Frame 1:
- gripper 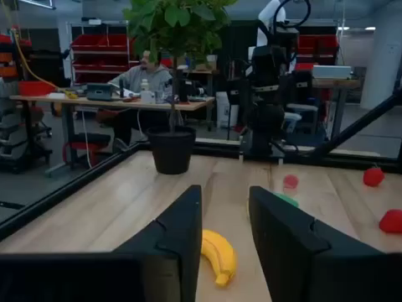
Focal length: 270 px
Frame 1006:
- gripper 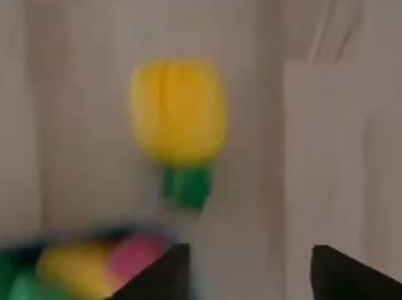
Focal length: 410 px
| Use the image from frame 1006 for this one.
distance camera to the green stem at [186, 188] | 21.3 cm |
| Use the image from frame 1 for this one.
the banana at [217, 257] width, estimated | 3.6 cm |
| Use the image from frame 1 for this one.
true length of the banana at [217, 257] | 7.7 cm |
